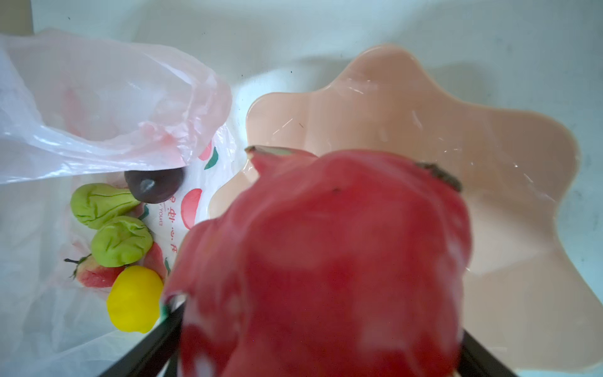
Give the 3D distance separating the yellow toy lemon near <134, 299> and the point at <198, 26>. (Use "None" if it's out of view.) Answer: roughly 35.1 centimetres
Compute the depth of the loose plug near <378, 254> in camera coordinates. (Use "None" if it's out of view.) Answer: None
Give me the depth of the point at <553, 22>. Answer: roughly 14.8 centimetres
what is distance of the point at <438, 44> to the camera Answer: roughly 17.3 centimetres
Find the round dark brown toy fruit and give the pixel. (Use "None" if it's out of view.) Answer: <153, 186>
